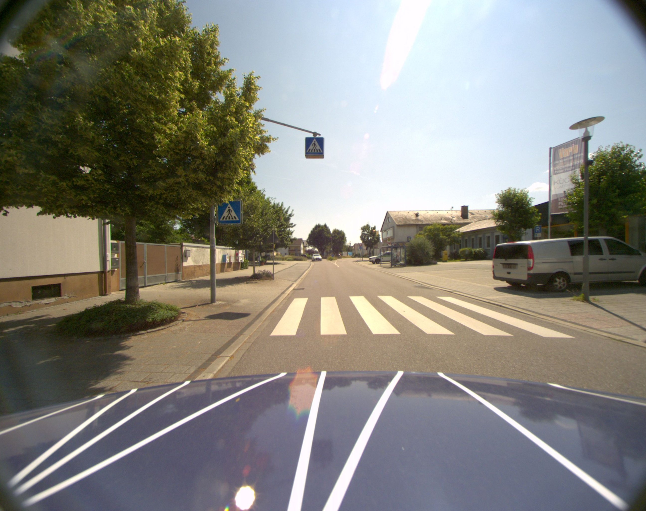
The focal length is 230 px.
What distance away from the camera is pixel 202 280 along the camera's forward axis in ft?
43.2

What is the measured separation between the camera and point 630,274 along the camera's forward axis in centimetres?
784

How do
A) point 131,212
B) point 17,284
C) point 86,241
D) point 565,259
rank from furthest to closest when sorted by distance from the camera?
1. point 565,259
2. point 86,241
3. point 17,284
4. point 131,212

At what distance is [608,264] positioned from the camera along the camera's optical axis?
7877mm

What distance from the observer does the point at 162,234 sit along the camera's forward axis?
12894 mm

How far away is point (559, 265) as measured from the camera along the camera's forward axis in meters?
7.78

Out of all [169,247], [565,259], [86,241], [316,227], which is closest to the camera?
[86,241]

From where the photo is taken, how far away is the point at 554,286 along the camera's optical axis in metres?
7.73

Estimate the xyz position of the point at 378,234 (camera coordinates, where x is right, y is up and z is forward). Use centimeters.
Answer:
(1129, 496, 4752)

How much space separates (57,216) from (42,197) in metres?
0.28

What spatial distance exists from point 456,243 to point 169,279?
33979 mm

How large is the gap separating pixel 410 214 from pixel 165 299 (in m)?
51.1

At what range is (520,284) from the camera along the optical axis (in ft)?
26.8

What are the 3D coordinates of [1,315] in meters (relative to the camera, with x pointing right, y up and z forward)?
(-7.38, -1.30, 5.18)

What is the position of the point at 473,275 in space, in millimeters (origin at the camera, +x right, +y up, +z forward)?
(9444, -1129, 14353)

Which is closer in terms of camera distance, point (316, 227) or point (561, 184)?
point (561, 184)

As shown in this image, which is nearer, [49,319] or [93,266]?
[49,319]

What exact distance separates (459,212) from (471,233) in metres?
21.9

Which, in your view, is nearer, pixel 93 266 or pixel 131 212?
pixel 131 212

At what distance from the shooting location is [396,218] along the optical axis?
49.1m

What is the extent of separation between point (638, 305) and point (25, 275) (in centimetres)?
1629

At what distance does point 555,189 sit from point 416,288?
31.5 feet

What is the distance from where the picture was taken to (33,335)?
4583 millimetres
